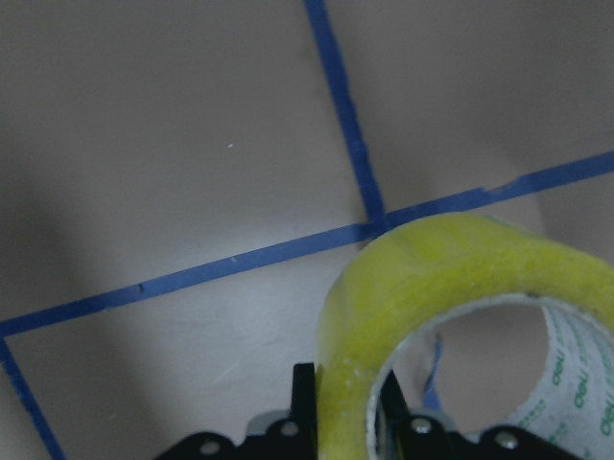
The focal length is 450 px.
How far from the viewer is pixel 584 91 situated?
204 millimetres

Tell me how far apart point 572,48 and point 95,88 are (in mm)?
228

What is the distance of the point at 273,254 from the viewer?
0.784 feet

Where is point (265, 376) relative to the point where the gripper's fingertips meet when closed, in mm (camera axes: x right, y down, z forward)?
(-37, 27, 100)

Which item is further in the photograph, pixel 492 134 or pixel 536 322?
pixel 536 322

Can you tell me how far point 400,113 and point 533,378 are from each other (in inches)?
6.37

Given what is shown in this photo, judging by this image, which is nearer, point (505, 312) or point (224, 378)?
point (505, 312)

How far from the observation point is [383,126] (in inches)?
8.52

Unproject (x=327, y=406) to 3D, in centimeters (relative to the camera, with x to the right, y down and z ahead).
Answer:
(0.5, 5.0, 12.6)

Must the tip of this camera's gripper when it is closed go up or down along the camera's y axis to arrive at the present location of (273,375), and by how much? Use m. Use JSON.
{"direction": "down", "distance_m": 0.026}

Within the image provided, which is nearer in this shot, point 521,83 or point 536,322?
point 521,83

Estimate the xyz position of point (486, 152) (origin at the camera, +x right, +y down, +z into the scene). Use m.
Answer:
(0.086, -0.038, 0.215)

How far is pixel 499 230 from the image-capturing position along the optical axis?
0.136 meters

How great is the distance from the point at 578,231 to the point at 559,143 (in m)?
0.046

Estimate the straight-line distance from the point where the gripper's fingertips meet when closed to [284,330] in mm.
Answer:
94

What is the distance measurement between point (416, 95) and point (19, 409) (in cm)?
30.6

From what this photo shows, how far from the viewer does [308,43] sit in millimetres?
209

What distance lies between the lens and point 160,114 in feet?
0.737

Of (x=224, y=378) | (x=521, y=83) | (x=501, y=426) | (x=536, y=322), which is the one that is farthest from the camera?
(x=224, y=378)

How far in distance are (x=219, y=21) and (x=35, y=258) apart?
0.548 ft

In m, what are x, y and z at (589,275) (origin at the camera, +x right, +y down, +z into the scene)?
(0.077, 0.012, 0.121)

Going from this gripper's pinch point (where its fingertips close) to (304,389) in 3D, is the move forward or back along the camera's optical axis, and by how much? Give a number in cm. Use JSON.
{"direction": "back", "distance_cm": 2.2}

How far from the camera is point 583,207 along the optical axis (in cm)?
21.8

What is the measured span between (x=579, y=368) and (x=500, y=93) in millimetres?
124

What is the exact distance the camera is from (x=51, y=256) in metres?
0.252

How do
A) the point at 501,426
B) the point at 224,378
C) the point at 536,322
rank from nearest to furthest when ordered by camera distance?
1. the point at 501,426
2. the point at 536,322
3. the point at 224,378

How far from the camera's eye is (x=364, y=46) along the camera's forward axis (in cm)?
20.8
